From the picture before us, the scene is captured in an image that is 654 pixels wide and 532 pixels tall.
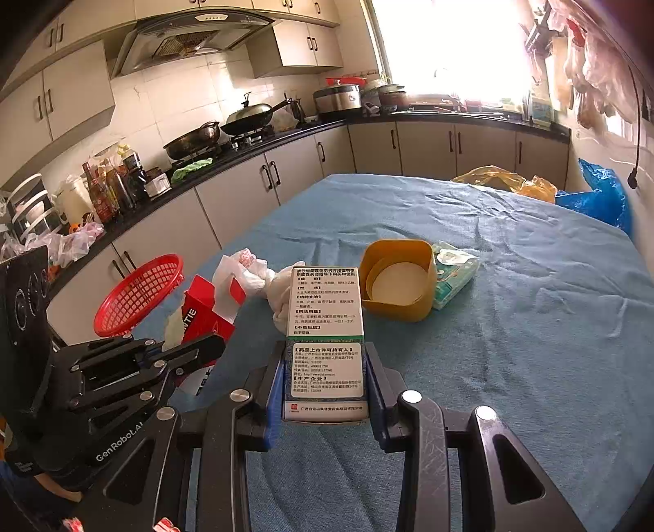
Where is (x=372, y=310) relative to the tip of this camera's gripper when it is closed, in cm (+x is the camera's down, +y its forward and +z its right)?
(-1.3, 7.6, 4.1)

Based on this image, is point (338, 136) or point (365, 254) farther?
point (338, 136)

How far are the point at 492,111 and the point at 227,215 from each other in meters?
1.82

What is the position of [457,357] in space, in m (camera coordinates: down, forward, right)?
(0.057, 0.165, 0.103)

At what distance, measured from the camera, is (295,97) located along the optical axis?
166.7 cm

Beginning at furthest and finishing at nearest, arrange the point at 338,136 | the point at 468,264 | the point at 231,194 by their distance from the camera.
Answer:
1. the point at 338,136
2. the point at 231,194
3. the point at 468,264

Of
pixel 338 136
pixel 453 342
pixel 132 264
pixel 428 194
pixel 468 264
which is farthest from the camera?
pixel 338 136

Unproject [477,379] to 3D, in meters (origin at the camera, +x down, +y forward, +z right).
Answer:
(0.070, 0.146, 0.112)

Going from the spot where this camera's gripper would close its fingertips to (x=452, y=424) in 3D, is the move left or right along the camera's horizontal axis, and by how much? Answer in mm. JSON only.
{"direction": "right", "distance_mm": 42}

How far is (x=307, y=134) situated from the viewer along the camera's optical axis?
122.2cm

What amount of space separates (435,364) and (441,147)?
4.837 feet

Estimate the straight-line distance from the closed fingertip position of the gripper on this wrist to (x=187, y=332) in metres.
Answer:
0.09

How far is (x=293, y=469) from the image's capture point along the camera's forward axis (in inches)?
5.02

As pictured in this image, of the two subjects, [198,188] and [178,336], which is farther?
[198,188]

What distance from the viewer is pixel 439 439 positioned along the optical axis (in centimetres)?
5.6

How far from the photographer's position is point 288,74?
1.46 meters

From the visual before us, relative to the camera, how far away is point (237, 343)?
0.22 meters

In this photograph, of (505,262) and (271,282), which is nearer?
(271,282)

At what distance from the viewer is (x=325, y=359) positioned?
0.10 m

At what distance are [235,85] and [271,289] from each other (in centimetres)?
179.9

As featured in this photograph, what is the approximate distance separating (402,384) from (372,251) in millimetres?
152

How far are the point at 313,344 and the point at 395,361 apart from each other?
9.9 centimetres

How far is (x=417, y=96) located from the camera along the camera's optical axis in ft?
4.79

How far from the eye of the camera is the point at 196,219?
2.926ft

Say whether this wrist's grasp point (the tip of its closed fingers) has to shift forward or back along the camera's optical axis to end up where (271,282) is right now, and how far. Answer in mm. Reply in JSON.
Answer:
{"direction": "forward", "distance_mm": 76}

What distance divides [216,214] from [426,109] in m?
1.59

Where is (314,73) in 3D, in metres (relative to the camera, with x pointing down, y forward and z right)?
(-1.833, 1.634, -0.072)
